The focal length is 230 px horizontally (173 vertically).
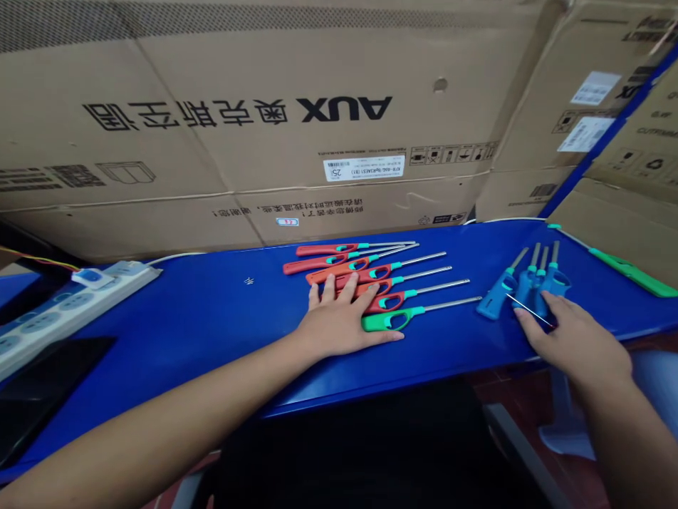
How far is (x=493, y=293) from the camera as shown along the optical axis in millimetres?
358

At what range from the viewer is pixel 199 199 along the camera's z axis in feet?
1.460

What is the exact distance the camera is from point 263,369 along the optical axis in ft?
0.841

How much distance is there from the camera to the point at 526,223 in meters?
0.544

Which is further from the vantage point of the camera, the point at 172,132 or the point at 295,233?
the point at 295,233

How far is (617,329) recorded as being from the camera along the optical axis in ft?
1.222

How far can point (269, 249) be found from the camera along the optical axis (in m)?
0.566

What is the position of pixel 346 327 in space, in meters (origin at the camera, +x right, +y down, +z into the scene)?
(0.011, 0.127, 0.302)

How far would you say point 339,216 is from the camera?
50.3 centimetres

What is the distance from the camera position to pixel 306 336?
0.285 meters

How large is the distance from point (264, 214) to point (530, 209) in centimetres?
66.3

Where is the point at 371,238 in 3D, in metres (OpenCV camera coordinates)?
(0.083, -0.053, 0.553)

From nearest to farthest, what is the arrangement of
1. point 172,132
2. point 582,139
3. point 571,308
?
point 571,308 < point 172,132 < point 582,139

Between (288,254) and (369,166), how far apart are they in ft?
0.983

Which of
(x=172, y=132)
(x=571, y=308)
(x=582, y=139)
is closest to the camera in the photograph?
(x=571, y=308)

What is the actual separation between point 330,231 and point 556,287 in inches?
18.31

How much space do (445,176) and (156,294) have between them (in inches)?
23.97

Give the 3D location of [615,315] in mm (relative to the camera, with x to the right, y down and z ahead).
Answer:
(542, 159, 376)

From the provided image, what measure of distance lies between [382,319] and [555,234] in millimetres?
515

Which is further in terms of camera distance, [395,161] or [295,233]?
[295,233]

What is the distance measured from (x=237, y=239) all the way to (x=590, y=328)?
62.0cm

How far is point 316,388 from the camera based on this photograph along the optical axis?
0.295m
